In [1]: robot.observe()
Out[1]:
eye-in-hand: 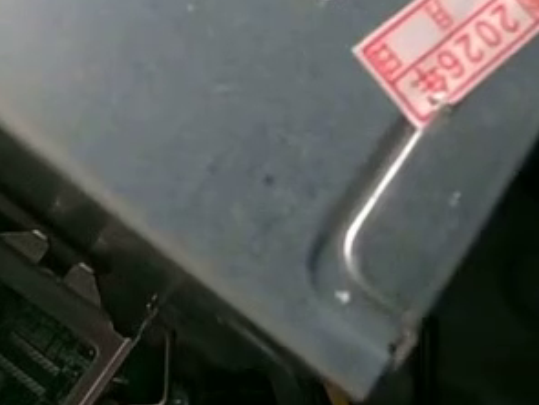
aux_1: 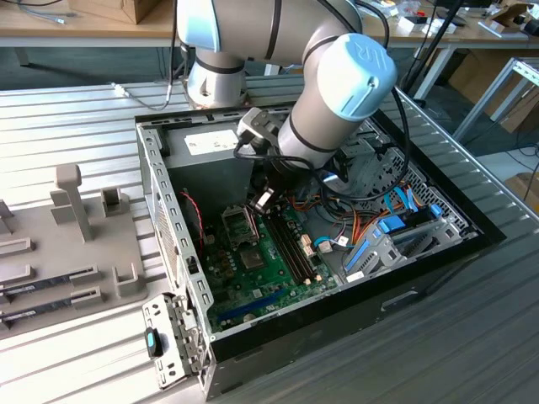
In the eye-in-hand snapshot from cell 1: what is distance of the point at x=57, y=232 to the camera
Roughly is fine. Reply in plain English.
Its depth is about 18cm.
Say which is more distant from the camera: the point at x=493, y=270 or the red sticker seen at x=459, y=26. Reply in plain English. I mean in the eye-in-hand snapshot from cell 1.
The point at x=493, y=270 is the farther one.
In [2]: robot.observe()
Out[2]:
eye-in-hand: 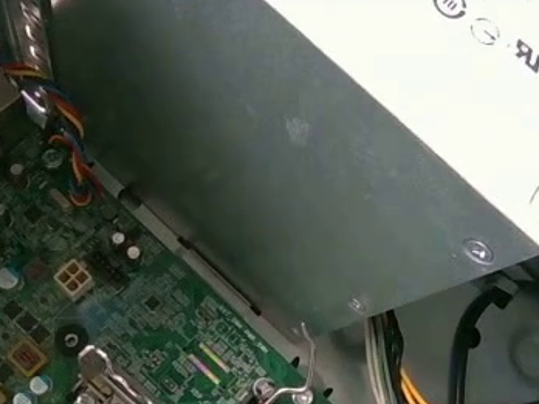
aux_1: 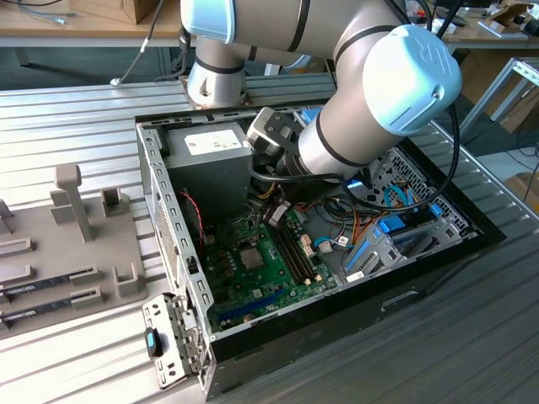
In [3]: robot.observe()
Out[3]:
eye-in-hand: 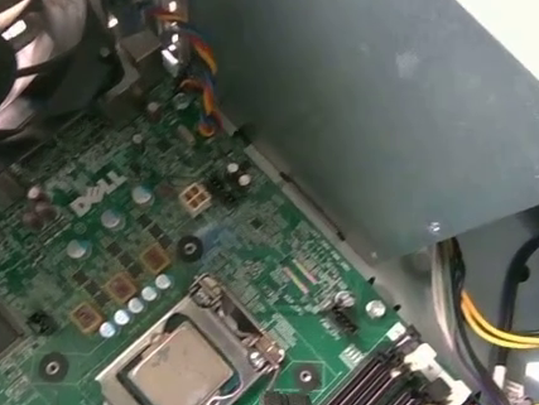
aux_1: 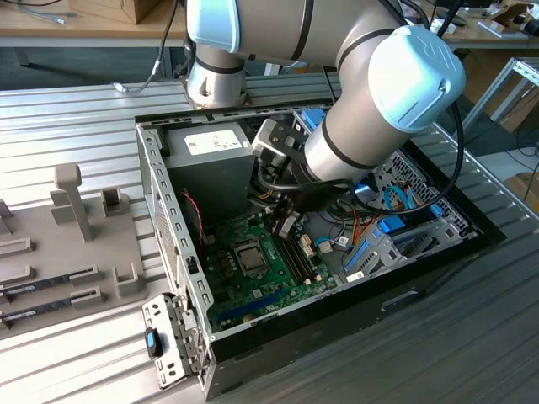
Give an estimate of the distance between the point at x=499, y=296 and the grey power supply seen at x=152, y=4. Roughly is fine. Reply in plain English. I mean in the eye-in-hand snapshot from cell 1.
Close to 19cm.
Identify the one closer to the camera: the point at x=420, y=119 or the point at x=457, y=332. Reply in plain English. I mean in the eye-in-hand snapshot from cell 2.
I'd say the point at x=420, y=119.
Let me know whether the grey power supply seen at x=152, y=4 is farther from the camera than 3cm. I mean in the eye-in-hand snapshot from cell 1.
Yep
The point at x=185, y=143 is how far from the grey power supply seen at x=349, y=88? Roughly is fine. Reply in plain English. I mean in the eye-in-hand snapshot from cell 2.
8cm or so.
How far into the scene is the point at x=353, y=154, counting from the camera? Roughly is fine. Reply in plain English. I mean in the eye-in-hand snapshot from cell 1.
That's 5cm.
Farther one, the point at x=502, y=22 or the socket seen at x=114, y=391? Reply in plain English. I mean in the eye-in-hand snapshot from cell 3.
The socket seen at x=114, y=391.
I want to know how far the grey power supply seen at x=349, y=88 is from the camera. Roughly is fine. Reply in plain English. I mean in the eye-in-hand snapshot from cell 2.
The camera is 11cm from the grey power supply seen at x=349, y=88.
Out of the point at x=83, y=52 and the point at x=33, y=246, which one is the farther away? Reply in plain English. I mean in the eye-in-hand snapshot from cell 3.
The point at x=33, y=246 is more distant.
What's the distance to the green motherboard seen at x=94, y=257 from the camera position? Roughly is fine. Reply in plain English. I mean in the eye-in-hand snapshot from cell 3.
About 22cm from the camera.
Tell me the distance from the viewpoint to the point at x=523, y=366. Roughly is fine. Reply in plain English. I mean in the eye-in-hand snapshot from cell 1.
Somewhere near 21cm.
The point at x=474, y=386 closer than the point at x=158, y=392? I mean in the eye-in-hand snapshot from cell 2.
Nope
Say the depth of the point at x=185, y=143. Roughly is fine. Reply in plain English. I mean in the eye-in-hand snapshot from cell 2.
18cm or so.
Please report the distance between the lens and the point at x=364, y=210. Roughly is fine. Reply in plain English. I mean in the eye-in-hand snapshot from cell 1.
5cm from the camera.
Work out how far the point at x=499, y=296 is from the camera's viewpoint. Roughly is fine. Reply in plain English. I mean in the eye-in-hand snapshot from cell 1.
Its depth is about 21cm.
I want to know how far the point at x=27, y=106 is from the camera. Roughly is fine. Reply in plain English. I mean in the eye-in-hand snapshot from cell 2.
Approximately 23cm.
